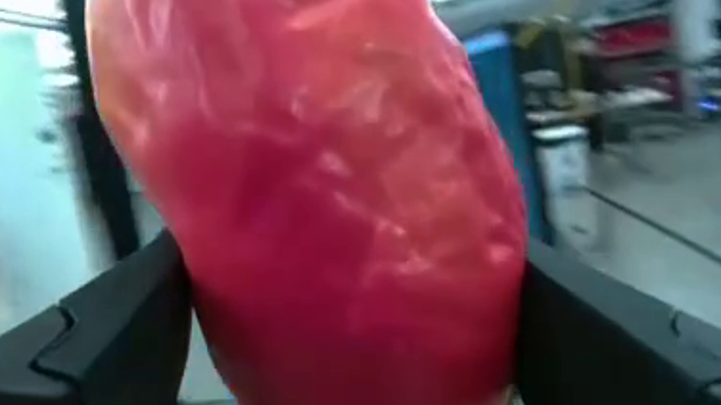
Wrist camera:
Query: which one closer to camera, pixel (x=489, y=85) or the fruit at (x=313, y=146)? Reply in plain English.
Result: Looks like the fruit at (x=313, y=146).
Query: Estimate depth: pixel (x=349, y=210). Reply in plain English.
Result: 0.081 m.
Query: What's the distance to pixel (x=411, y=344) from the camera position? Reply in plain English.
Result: 0.086 m.
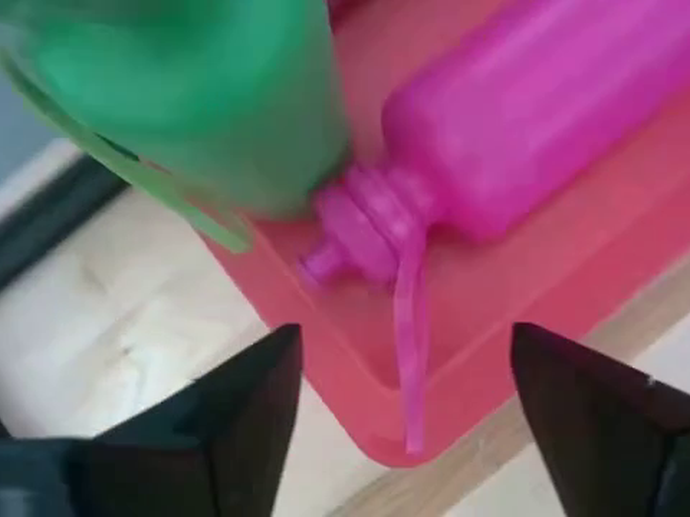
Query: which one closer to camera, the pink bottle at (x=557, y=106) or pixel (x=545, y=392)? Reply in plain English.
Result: Looks like pixel (x=545, y=392).
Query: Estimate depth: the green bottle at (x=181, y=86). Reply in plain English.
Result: 0.103 m.
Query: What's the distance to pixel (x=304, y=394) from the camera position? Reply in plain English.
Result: 0.235 m.
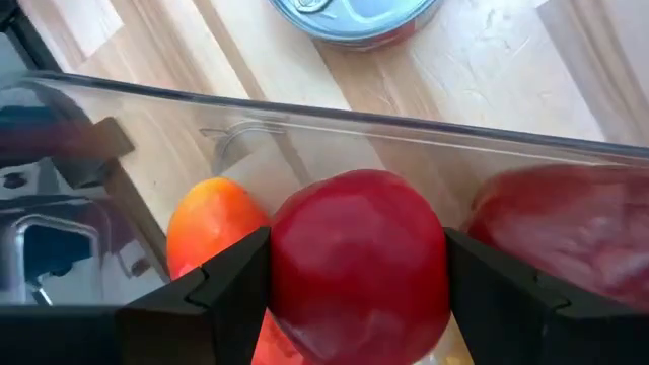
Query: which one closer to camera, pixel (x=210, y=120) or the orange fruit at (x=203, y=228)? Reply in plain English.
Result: Looks like the orange fruit at (x=203, y=228).
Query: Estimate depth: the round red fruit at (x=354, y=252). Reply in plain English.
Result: 0.088 m.
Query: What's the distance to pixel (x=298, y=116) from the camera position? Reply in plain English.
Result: 0.173 m.
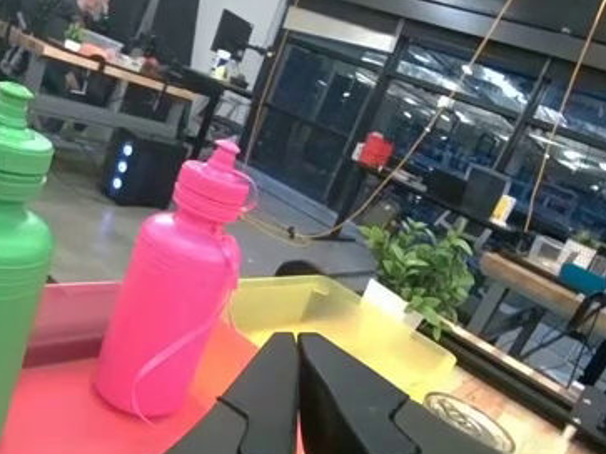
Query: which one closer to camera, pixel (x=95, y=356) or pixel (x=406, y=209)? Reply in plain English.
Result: Looks like pixel (x=95, y=356).
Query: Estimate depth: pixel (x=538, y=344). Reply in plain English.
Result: 2.909 m.
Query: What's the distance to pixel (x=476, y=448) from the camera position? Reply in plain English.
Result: 0.062 m.
